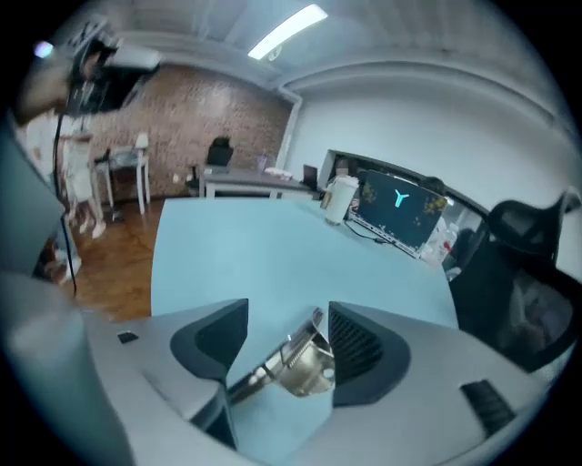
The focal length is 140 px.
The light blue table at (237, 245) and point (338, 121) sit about 251.6 centimetres from each other.
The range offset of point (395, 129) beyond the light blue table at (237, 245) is 100.2 centimetres.
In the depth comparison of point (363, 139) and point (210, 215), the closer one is point (210, 215).
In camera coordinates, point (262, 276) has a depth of 22.5 centimetres.
